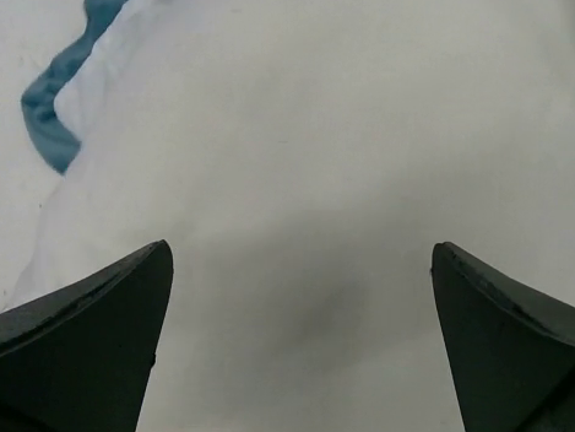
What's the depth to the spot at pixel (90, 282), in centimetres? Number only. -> 11.3
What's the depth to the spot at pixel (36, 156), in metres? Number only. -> 0.406
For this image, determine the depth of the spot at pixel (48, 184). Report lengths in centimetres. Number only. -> 40.5
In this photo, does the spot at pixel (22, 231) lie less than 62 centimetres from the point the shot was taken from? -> yes
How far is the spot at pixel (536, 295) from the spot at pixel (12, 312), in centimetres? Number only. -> 10.5
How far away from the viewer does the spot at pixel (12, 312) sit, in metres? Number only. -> 0.097
